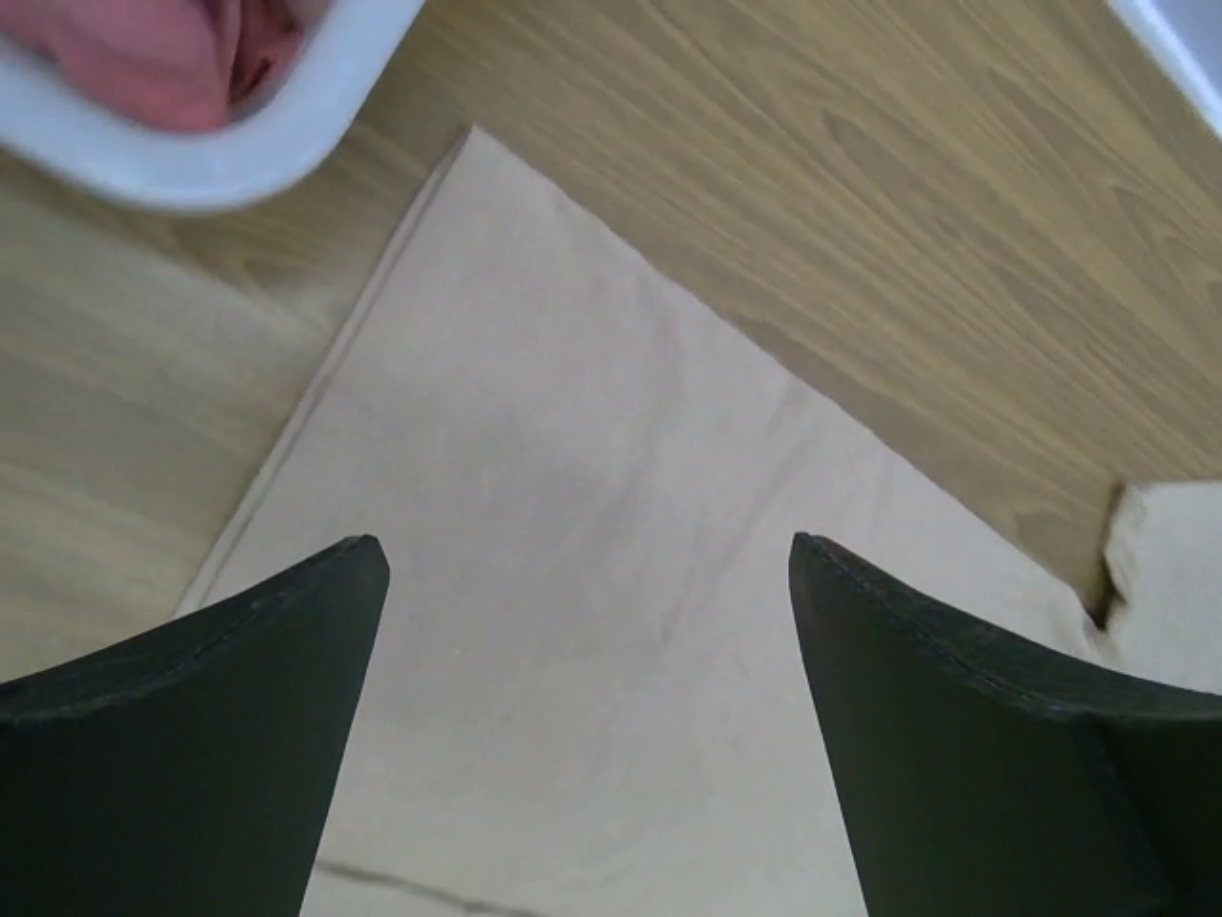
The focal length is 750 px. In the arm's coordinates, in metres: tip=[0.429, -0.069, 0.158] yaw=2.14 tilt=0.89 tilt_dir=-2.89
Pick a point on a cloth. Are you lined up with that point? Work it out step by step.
Cloth: at (163, 62)
Where the gripper would land, going straight down: (467, 492)
Gap right in the image ≈ -0.078 m
Gap up in the image ≈ 0.101 m
Image right, in the arm's axes = (cos(yaw), sin(yaw)) = (cos(2.14), sin(2.14)) = (-0.539, 0.842)
Image up, in the arm's axes = (-sin(yaw), cos(yaw)) = (-0.842, -0.539)
Move = gap right × image right + gap up × image up = -0.078 × (-0.539, 0.842) + 0.101 × (-0.842, -0.539) = (-0.043, -0.120) m
Target = tip + move = (0.429, -0.069) + (-0.043, -0.120) = (0.386, -0.189) m
Length of the move = √((-0.043)² + (-0.120)²) = 0.127 m
Lined up (within 0.02 m)? 0.127 ≥ 0.02, so no
